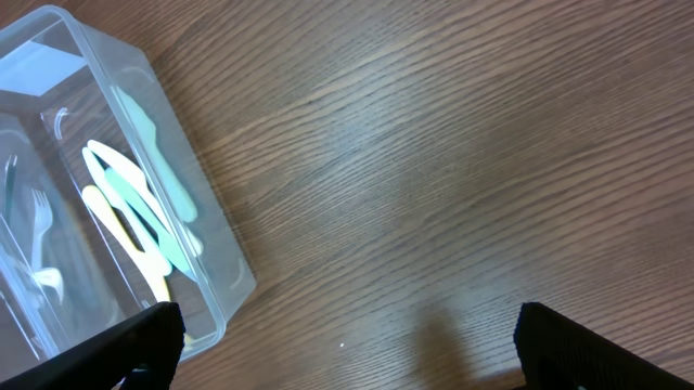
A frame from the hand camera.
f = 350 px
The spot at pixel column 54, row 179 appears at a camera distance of 42.3 cm.
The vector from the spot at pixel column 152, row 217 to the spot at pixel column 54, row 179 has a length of 14.4 cm.
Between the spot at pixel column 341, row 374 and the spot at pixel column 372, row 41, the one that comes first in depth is the spot at pixel column 372, row 41.
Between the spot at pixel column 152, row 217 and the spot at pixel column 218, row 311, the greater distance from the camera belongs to the spot at pixel column 152, row 217.
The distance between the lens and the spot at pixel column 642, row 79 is 30.0 cm.
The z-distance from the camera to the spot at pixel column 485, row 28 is 31.6 cm.
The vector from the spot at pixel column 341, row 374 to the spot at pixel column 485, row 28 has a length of 38.5 cm.
